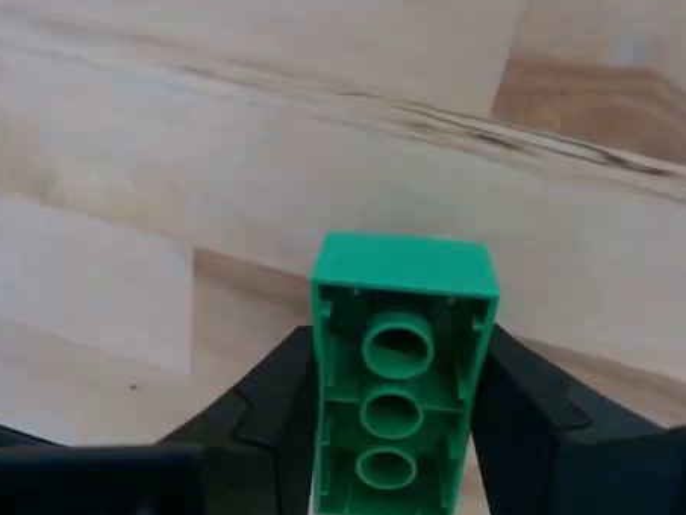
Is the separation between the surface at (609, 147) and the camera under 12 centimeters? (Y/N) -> Y
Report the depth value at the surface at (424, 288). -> ~8.1 centimeters
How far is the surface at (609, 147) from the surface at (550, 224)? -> ~1.7 centimeters
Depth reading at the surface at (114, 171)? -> ~10.9 centimeters
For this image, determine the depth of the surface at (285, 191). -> ~10.3 centimeters
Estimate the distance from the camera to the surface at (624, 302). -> ~9.9 centimeters
